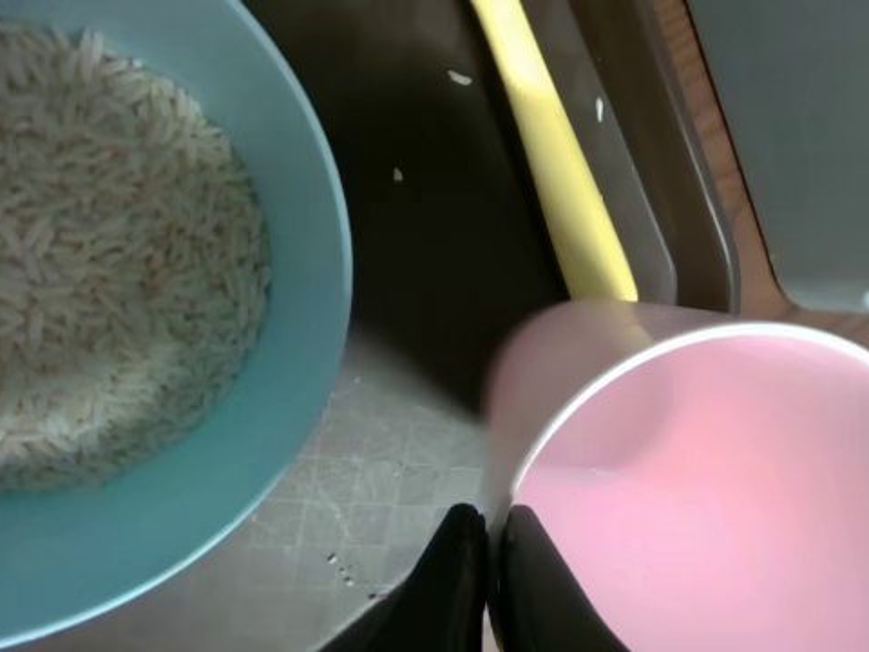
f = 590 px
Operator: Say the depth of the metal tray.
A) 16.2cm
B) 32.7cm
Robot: A) 16.2cm
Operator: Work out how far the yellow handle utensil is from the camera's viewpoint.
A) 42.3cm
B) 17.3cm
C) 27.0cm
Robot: B) 17.3cm
